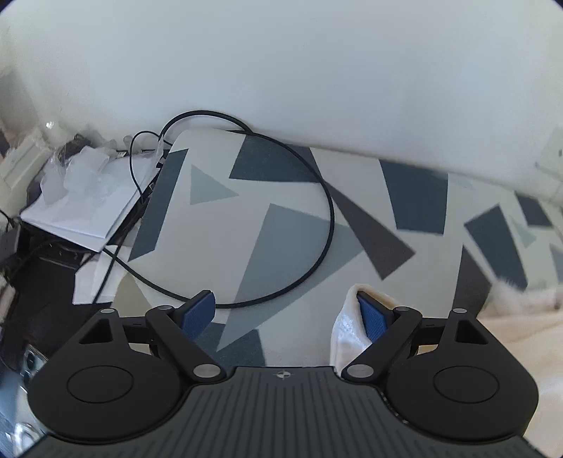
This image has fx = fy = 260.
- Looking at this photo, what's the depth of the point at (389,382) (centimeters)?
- about 5.3 cm
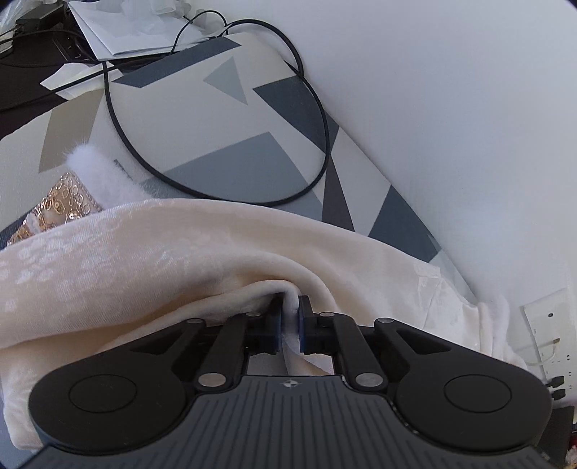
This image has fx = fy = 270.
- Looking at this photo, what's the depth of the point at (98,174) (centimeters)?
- about 14.1 cm
